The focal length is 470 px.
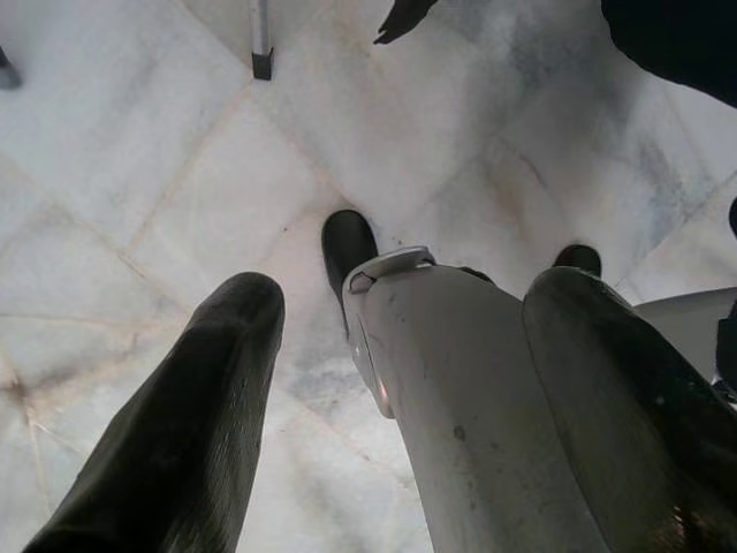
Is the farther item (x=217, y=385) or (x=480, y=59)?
(x=480, y=59)

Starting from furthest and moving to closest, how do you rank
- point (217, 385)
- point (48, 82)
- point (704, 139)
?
1. point (704, 139)
2. point (48, 82)
3. point (217, 385)

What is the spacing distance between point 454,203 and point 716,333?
0.41 metres

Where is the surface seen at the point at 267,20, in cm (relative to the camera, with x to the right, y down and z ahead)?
(-12.3, -29.8, 54.8)

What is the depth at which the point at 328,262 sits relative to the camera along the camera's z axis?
2.033 feet

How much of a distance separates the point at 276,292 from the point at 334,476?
63.3cm

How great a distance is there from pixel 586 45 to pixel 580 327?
688mm

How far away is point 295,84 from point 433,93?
0.18m

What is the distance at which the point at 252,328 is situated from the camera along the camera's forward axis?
0.258 ft

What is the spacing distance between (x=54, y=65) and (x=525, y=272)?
0.66 meters

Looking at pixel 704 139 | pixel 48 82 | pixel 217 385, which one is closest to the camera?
pixel 217 385

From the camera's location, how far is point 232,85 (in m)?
0.59

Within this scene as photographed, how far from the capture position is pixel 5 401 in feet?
2.01

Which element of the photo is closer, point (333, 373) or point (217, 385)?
point (217, 385)

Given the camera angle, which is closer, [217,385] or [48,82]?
[217,385]

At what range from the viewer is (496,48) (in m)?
0.62

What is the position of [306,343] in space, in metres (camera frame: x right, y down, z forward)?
(-0.090, 0.095, 0.640)

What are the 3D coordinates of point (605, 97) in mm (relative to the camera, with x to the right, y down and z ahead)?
(321, -244, 645)

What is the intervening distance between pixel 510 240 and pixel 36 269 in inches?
24.68

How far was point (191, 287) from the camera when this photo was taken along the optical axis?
24.37 inches

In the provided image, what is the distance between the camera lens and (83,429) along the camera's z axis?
2.065ft

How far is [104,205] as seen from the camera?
1.958ft

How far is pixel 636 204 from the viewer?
668mm
